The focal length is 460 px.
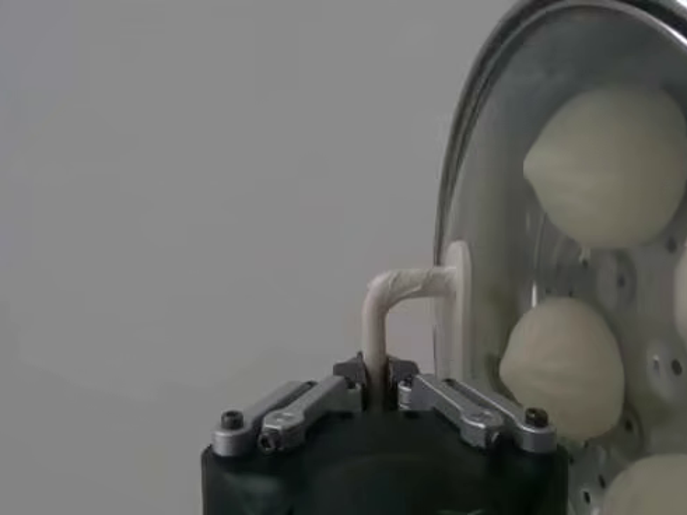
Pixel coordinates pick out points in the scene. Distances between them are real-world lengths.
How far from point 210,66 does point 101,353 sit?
0.35 metres

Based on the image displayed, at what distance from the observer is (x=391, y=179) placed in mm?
550

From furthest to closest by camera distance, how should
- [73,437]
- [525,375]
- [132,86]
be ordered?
[132,86] > [73,437] > [525,375]

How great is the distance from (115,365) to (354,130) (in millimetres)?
370

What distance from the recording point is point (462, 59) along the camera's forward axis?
58.8 cm

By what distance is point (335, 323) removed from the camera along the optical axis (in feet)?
1.67

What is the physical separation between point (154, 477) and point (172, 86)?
1.404 feet

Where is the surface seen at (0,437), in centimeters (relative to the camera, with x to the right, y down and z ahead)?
(-33.2, 17.4, 44.0)

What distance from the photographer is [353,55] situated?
0.58 meters

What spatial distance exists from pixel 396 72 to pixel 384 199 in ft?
0.55

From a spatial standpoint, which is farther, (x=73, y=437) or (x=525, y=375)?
(x=73, y=437)

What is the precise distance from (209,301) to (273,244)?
0.304 ft

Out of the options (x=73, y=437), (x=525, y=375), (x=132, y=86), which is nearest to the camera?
(x=525, y=375)

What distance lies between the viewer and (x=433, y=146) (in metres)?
0.57

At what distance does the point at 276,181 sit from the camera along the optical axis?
1.743 ft

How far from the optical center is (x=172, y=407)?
471mm

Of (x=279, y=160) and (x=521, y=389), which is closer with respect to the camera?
(x=521, y=389)

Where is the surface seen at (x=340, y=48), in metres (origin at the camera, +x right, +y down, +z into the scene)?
(-0.004, -0.260, 0.578)

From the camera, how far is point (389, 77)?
57.6 cm

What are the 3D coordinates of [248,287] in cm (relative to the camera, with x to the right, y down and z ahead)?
(-10.3, 3.3, 50.1)

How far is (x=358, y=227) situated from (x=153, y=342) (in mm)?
253

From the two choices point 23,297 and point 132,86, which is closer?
point 23,297

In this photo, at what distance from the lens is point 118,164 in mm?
499
